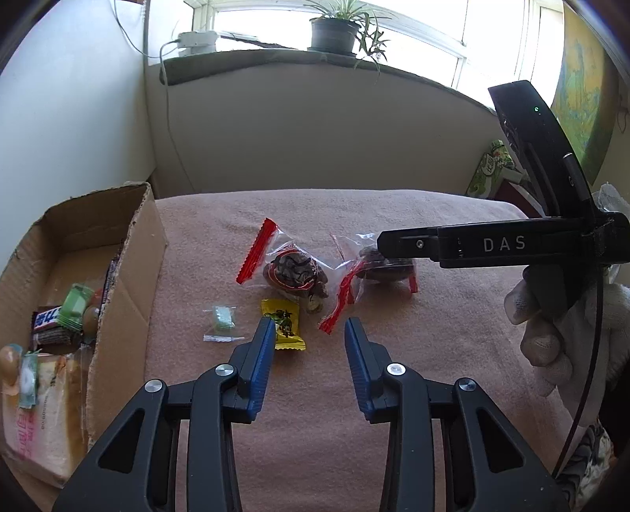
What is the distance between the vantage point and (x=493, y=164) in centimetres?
70.0

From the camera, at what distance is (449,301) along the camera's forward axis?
0.636 ft

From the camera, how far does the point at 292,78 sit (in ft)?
1.606

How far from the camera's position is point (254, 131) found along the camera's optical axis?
0.575 metres

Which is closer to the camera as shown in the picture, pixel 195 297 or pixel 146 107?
pixel 195 297

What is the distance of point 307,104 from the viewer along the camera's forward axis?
0.548 m

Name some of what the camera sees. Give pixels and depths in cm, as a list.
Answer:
- yellow candy [284,323]: 15.7 cm
- cardboard box [133,275]: 12.5 cm
- pink blanket [315,413]: 12.5 cm

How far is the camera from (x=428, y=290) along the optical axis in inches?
7.91

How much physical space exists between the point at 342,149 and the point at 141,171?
0.574 metres

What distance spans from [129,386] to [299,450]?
0.103 meters

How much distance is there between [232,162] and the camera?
623mm

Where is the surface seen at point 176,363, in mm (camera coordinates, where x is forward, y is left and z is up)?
(133, 89, -67)

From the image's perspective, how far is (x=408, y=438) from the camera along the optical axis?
4.7cm

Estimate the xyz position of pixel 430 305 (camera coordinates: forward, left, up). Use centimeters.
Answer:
(18.9, -10.4, -3.8)

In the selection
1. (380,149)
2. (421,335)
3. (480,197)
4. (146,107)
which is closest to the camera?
(421,335)

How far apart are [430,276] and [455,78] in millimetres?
1632

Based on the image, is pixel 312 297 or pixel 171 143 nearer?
pixel 312 297

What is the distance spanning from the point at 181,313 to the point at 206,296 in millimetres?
24
